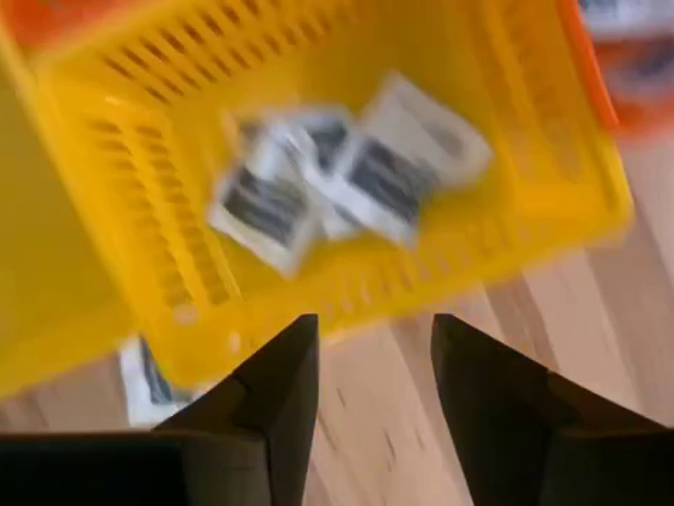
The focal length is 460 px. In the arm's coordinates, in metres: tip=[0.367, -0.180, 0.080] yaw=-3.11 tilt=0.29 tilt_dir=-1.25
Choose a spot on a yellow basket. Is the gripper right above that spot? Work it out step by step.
Yellow basket: pixel (351, 271)
Where the gripper would land: (381, 303)
Gap right in the image ~ -0.012 m
Gap up in the image ~ 0.004 m
Image right, in the arm's axes = (cos(yaw), sin(yaw)) = (cos(-3.11), sin(-3.11)) = (-1.000, -0.032)
Image up, in the arm's axes = (-sin(yaw), cos(yaw)) = (0.032, -1.000)
Move = gap right * image right + gap up * image up = -0.012 * (-1.000, -0.032) + 0.004 * (0.032, -1.000) = (0.012, -0.004) m
Goal = tip + move = (0.367, -0.180) + (0.012, -0.004) = (0.379, -0.184) m
Length of the move = sqrt(0.012**2 + (-0.004)**2) = 0.013 m
Lined up (within 0.02 m)? 0.013 < 0.02, so yes
